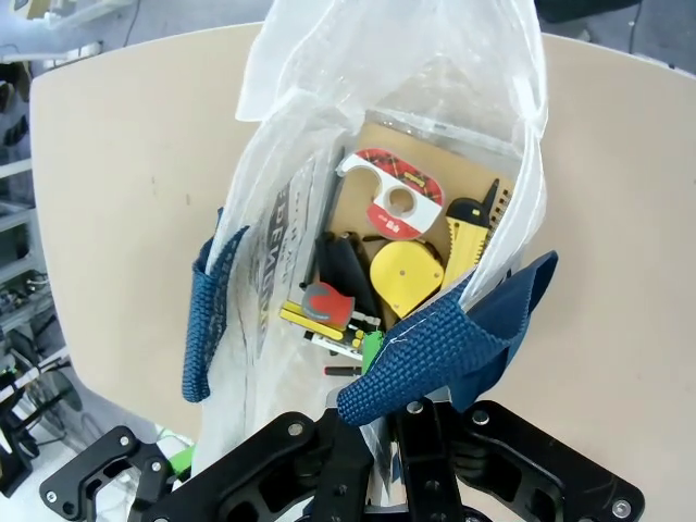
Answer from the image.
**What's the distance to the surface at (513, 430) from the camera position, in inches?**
I'd estimate 3.6 inches.

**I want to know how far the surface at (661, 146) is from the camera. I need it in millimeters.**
It's about 257 millimeters away.

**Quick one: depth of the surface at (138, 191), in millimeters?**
The depth is 438 millimeters.

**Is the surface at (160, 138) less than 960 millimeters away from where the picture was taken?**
yes

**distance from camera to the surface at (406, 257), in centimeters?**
Roughly 34.4 centimeters.

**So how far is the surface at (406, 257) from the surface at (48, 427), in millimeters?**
Somewhere around 4462 millimeters.

